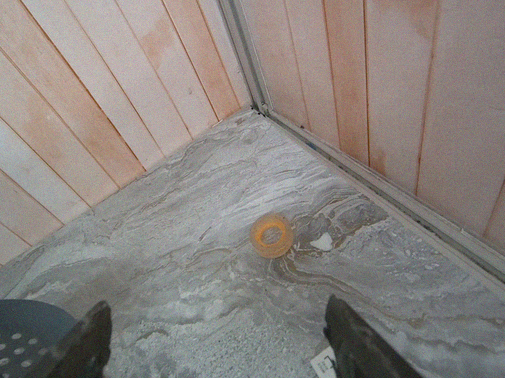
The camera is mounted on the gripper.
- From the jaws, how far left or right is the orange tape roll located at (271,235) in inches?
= 2.2 right
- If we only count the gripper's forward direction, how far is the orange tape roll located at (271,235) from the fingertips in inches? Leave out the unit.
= 6.9
